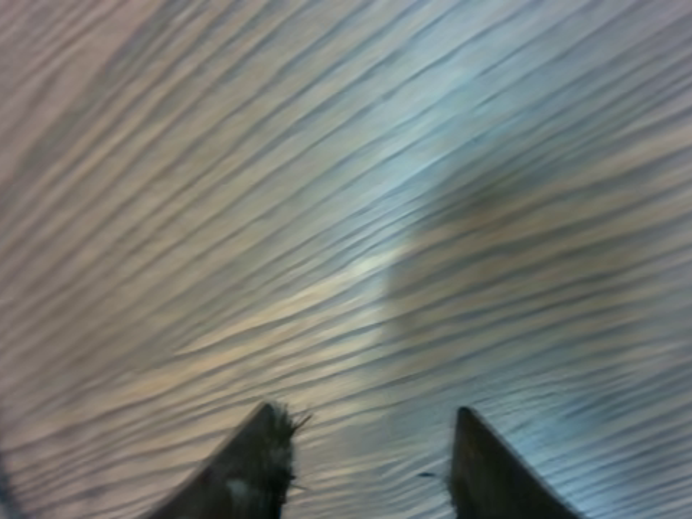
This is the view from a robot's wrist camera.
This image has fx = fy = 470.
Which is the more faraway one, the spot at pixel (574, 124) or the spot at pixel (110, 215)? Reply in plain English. Of the spot at pixel (574, 124) and the spot at pixel (110, 215), the one sitting further away is the spot at pixel (110, 215).
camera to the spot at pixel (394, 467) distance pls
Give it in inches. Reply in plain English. From the lens, the spot at pixel (394, 467) is about 6.9 inches away.
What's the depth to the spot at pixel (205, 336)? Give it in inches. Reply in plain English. From the lens, the spot at pixel (205, 336) is about 7.5 inches away.
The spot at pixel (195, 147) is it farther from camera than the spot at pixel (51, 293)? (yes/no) no
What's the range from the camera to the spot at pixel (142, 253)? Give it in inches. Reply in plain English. The spot at pixel (142, 253) lies at roughly 7.5 inches from the camera.
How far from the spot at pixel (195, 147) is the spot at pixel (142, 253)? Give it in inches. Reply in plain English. Measured in 3D, the distance from the spot at pixel (142, 253) to the spot at pixel (195, 147) is 1.9 inches.
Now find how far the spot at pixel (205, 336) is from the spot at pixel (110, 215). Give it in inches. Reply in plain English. In the real scene, the spot at pixel (110, 215) and the spot at pixel (205, 336) are separated by 2.4 inches, point to point.
